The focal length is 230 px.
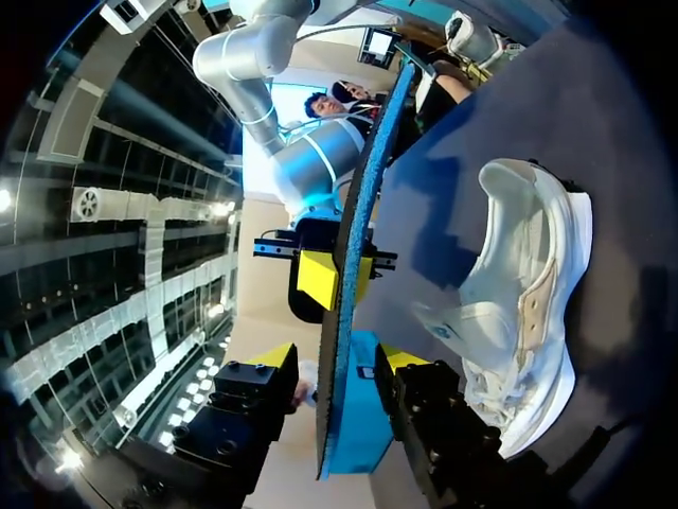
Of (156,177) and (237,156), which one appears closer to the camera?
(156,177)

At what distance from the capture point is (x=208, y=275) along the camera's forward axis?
5.859 m

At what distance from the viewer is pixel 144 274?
3496 millimetres

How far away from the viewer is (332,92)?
1.333 metres

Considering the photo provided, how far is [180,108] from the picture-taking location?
10.282 feet

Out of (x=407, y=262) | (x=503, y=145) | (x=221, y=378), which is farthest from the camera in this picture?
(x=407, y=262)

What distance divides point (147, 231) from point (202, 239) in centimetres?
207.2

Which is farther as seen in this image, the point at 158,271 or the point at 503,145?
the point at 158,271

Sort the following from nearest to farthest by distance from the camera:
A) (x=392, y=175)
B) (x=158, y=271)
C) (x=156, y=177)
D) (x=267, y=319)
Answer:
1. (x=392, y=175)
2. (x=267, y=319)
3. (x=156, y=177)
4. (x=158, y=271)

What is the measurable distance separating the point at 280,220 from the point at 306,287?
7.470 feet

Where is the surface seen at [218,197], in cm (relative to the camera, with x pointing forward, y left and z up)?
(575.5, 347.8, 181.9)

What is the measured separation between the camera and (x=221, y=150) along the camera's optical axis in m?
5.085

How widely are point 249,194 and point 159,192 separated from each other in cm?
340.3

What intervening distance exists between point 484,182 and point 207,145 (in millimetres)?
6229

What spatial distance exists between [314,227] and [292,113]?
1.704 meters

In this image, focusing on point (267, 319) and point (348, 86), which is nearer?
point (348, 86)

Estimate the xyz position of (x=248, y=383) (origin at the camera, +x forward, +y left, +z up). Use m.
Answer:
(0.071, 0.034, -0.047)

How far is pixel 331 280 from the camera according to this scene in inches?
4.48

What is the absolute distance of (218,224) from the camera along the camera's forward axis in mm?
6032

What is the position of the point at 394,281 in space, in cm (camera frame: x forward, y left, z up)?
(63.7, -16.7, -6.4)

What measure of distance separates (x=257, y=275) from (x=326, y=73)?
95.94 inches

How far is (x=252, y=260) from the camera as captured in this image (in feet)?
7.985

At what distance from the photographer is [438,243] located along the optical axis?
1.399ft
